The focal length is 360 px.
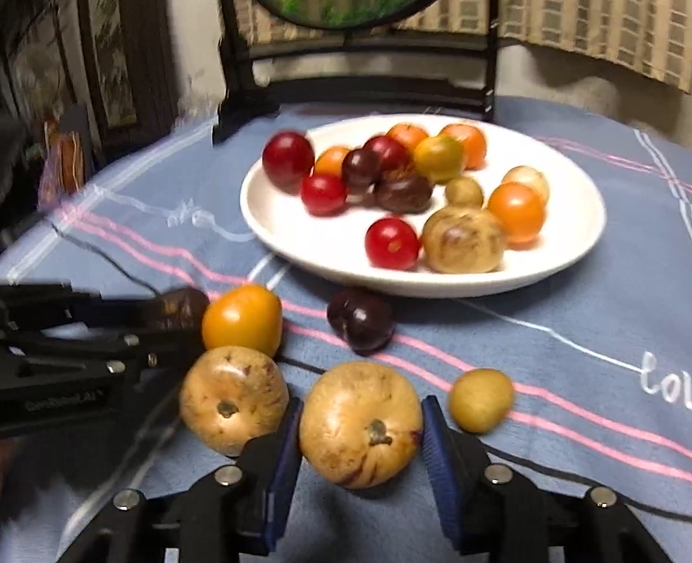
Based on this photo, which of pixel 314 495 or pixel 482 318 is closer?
pixel 314 495

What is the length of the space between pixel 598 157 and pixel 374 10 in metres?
0.301

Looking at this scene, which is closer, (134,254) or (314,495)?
(314,495)

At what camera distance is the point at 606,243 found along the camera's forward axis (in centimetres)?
20.8

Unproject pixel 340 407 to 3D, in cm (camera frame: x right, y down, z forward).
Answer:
(-0.2, 3.7, 10.3)

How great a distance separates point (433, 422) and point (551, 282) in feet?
0.451

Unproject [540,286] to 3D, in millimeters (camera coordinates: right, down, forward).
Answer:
(113, 1, 187)

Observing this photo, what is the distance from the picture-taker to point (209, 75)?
127.4cm

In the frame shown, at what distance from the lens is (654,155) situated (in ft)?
0.996

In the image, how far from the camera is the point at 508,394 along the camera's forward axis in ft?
0.416

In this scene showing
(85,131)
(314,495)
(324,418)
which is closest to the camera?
(324,418)

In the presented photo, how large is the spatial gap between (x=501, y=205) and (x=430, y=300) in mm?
72

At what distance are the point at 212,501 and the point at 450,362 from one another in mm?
126

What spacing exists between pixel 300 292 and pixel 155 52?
60.97 inches

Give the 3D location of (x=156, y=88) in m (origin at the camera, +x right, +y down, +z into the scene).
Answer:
(-0.804, -0.835, 1.211)

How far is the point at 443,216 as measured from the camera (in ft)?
0.590

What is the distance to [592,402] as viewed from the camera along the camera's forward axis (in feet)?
0.425

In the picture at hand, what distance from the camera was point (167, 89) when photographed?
1244mm

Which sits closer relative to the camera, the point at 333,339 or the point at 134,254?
the point at 333,339

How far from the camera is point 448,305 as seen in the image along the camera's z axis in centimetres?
18.6

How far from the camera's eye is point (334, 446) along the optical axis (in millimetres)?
96

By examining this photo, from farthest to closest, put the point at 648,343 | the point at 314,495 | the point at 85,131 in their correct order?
1. the point at 85,131
2. the point at 648,343
3. the point at 314,495

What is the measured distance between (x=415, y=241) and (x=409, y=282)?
0.125ft
